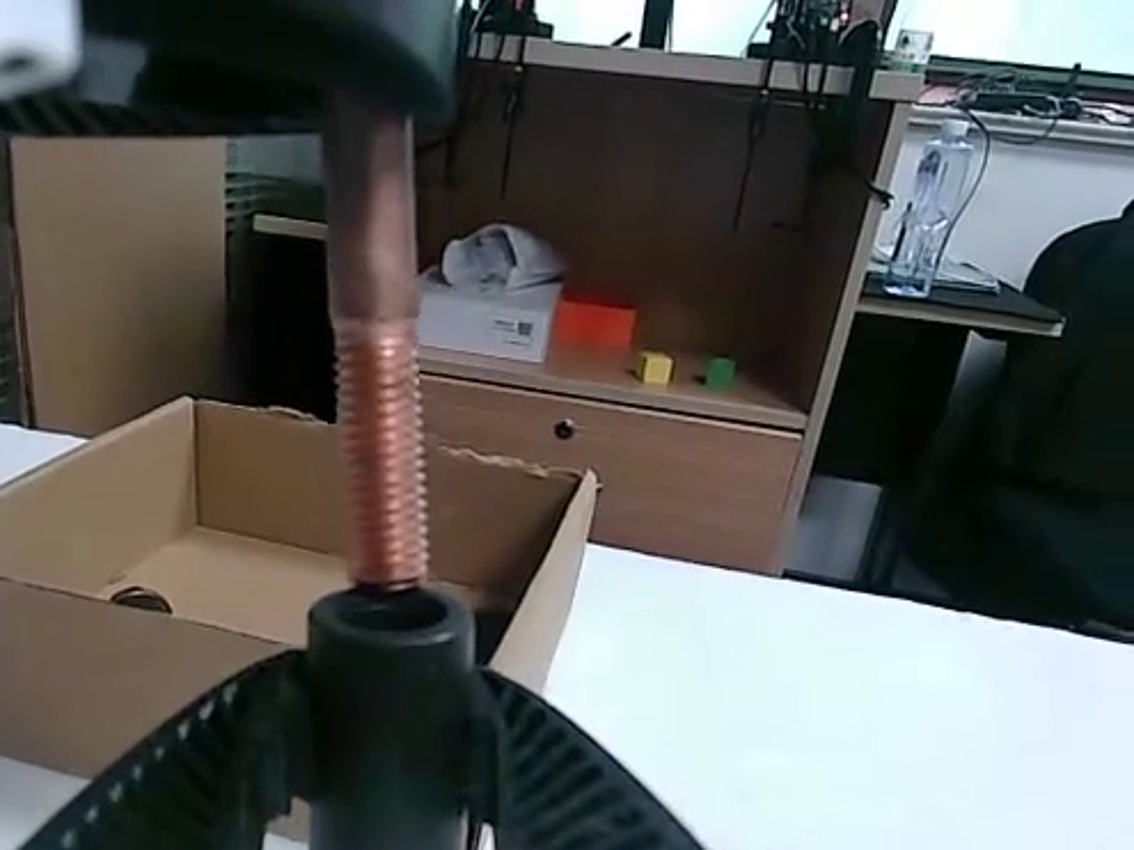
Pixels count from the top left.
Depth from the camera, the copper bolt seen at (367, 138) as reference: is the cardboard box seen at (205, 505) closer or farther? Format: JSON
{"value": "farther"}
Assuming the cardboard box seen at (205, 505) stays put, should the copper bolt seen at (367, 138) be carried down or up in the picture to reach it? Format: JSON
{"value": "down"}
To sit in the horizontal centre of the image, should the copper bolt seen at (367, 138) move right or left? Format: JSON
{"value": "right"}
